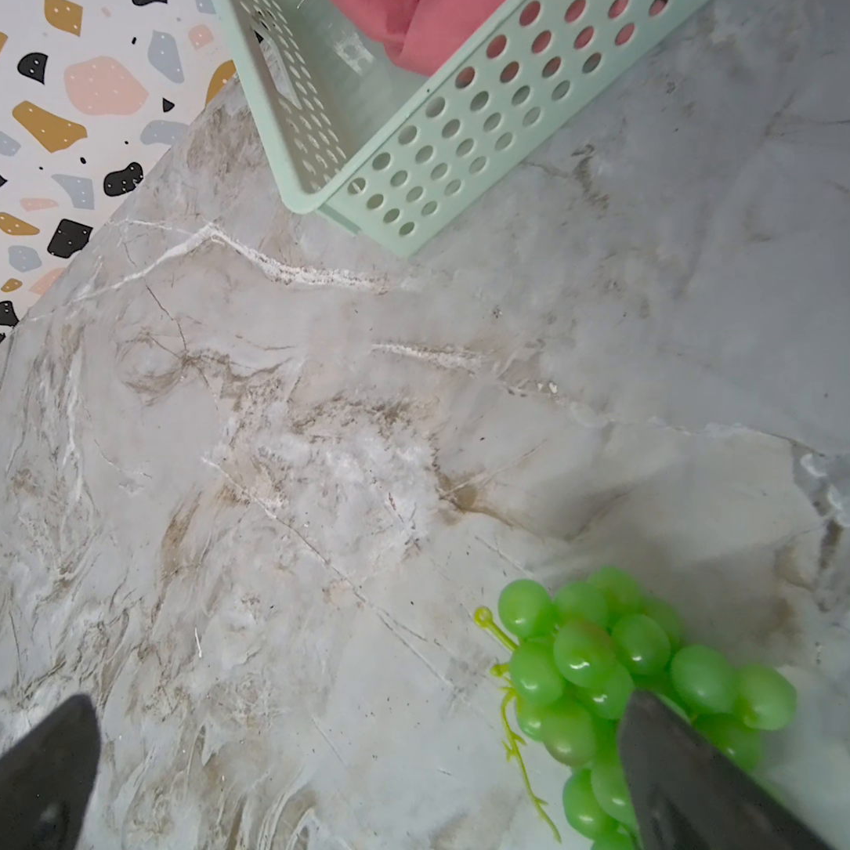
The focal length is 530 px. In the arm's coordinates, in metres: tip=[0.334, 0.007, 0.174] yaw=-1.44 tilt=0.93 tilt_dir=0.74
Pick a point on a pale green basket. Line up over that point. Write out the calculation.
Pale green basket: at (389, 147)
Going straight down, the gripper lands at: (540, 648)
Error right in the picture ≈ -0.039 m
Error up in the picture ≈ 0.186 m
Picture right, in the arm's axes = (cos(yaw), sin(yaw)) = (cos(-1.44), sin(-1.44)) = (0.130, -0.991)
Picture up, in the arm's axes = (-sin(yaw), cos(yaw)) = (0.991, 0.130)
Move = error right · picture right + error up · picture up = -0.039 · (0.130, -0.991) + 0.186 · (0.991, 0.130) = (0.179, 0.063) m
Goal = tip + move = (0.334, 0.007) + (0.179, 0.063) = (0.513, 0.070) m
Length of the move = √(0.179² + 0.063²) = 0.190 m
Lined up already (within 0.02 m)? 0.190 ≥ 0.02, so no
